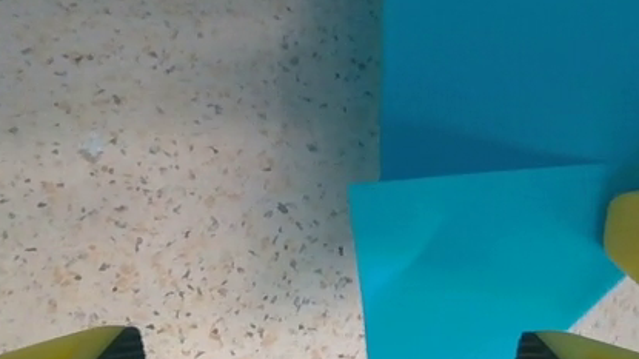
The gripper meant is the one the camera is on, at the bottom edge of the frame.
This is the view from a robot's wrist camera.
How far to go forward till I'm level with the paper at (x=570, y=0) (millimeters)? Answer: Along where the gripper points, the separation between its tips and the paper at (x=570, y=0) is 101 millimeters.
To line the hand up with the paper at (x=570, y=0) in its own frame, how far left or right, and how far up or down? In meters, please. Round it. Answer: In the tool frame, pointing the fingers straight at the paper at (x=570, y=0) calls for a shift of 0.07 meters right and 0.03 meters up.
